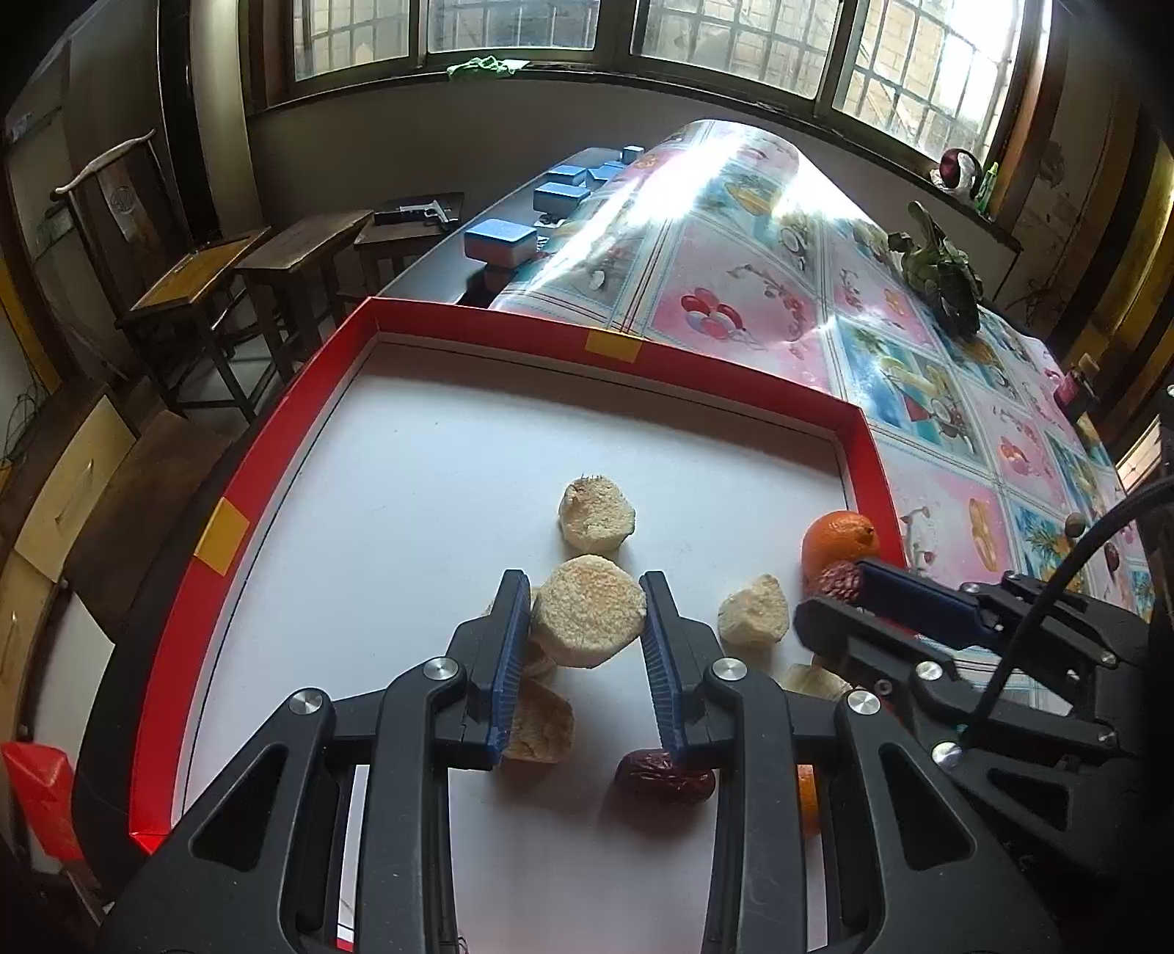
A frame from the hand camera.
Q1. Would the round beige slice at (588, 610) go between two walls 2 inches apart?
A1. Yes

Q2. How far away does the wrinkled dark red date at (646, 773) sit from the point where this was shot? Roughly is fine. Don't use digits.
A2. Four inches

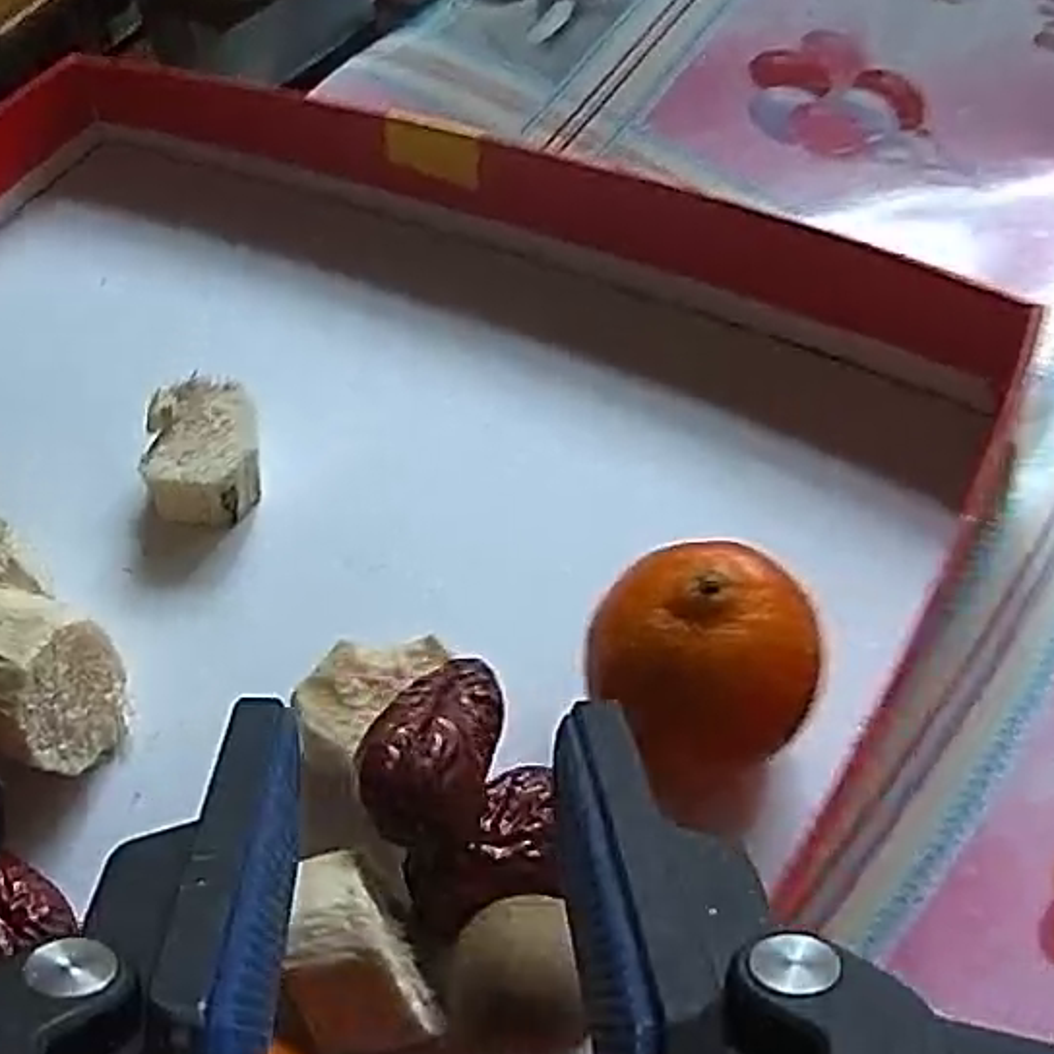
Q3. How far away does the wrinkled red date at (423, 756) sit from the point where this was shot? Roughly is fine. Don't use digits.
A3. Six inches

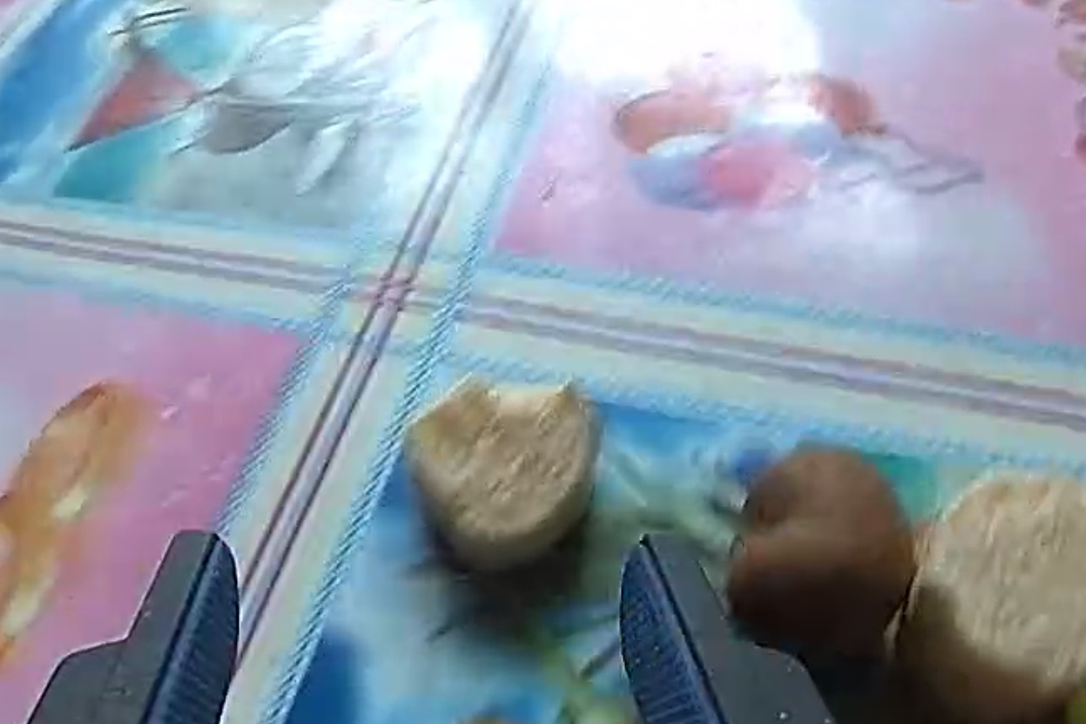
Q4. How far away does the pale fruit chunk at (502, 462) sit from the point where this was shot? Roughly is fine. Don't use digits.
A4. Five inches

